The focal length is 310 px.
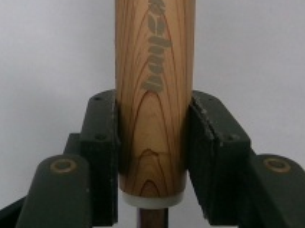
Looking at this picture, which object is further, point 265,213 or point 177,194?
point 177,194

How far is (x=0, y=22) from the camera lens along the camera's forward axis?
0.474 feet

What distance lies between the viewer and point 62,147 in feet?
0.472

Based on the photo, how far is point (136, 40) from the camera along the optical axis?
0.282 ft

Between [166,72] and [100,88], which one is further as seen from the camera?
[100,88]

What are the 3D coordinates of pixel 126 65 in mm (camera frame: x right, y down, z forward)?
(-8, -14, 88)

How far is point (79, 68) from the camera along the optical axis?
0.145 metres

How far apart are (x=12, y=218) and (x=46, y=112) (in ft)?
0.274

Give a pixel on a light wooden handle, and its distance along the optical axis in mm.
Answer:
[156,43], 85 mm

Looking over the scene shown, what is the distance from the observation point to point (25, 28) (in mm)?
145

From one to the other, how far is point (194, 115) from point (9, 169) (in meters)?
0.099

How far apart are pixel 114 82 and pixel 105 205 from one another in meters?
0.077

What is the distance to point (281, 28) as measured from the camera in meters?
0.146

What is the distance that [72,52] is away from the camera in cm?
14.5

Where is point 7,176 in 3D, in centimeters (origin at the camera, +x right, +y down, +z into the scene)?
(-6.8, 3.0, 14.3)

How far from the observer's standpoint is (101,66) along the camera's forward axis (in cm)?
14.5

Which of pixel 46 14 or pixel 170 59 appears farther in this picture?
pixel 46 14

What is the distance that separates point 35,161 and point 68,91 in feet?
0.120
